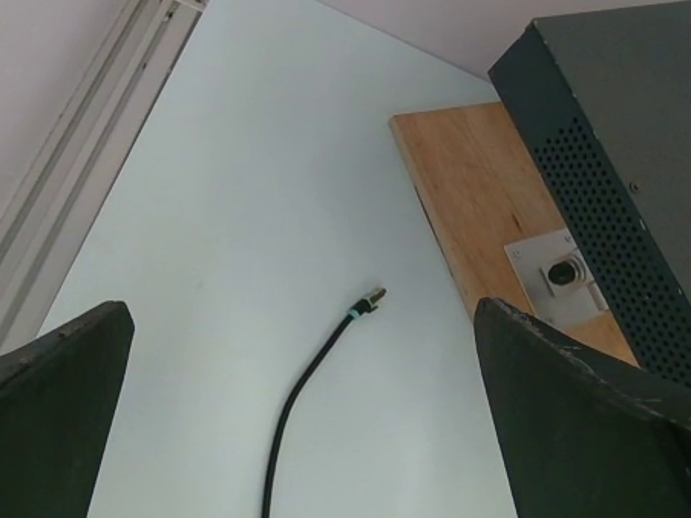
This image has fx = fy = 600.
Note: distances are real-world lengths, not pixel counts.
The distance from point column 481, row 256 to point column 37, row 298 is 414mm.
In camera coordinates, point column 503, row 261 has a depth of 623mm.
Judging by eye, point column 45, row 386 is 101mm from the camera.
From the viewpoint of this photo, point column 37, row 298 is 465mm away.
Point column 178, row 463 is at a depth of 453mm.
